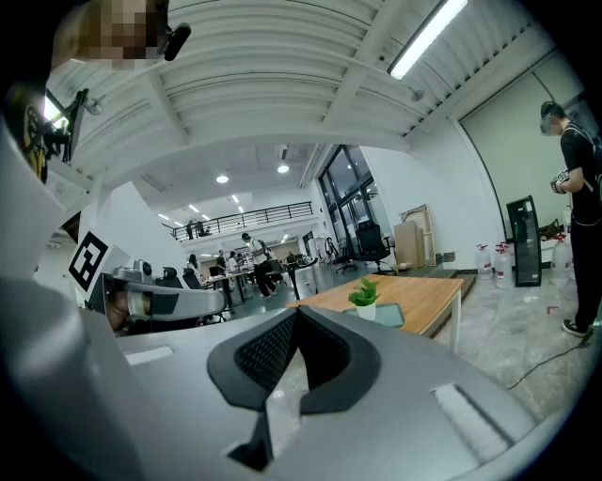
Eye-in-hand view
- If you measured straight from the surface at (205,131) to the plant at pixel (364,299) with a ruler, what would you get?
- 2.23 meters
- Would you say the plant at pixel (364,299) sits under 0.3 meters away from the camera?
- no
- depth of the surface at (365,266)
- 4.09 meters
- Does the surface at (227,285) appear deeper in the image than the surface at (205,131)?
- yes
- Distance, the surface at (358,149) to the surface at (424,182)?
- 2.57 meters
